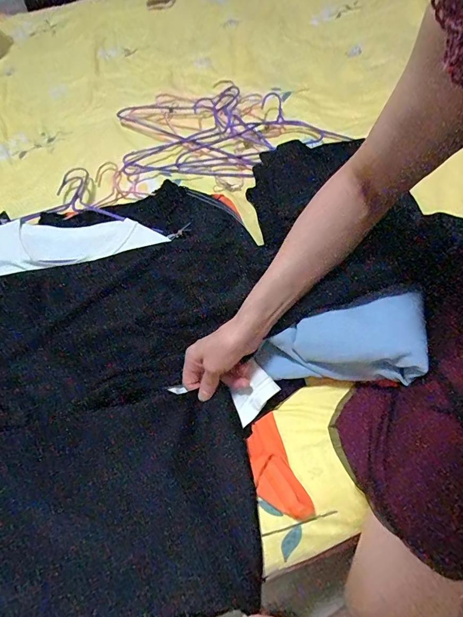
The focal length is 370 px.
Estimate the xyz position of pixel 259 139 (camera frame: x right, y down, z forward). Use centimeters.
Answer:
(6.0, -35.7, 78.6)

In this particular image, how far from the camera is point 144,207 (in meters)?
0.670

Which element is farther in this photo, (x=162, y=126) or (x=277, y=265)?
(x=162, y=126)

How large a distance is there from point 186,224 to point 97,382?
290 mm

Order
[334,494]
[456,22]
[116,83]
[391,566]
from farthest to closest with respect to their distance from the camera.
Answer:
[116,83] → [334,494] → [391,566] → [456,22]

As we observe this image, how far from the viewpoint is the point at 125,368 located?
55.3cm

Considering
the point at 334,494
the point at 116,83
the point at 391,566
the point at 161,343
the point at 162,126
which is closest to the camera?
the point at 391,566

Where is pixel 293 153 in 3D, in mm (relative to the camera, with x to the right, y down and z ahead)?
(115, -288, 690)

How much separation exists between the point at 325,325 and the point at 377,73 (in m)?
0.765

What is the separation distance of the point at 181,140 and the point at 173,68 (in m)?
0.385

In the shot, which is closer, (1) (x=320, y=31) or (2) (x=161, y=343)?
(2) (x=161, y=343)

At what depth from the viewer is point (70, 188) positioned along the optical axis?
73.3 centimetres

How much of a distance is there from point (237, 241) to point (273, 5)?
0.962 m

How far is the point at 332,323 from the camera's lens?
454 mm

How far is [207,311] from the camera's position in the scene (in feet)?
1.929

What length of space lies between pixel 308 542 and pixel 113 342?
36.4cm

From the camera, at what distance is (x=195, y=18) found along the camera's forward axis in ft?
3.715

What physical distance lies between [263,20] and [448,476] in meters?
1.233

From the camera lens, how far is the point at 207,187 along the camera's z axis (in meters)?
0.718

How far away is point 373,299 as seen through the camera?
0.454 metres

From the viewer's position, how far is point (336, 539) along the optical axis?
1.346 ft

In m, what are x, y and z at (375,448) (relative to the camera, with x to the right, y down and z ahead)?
(0.163, 0.158, 0.420)
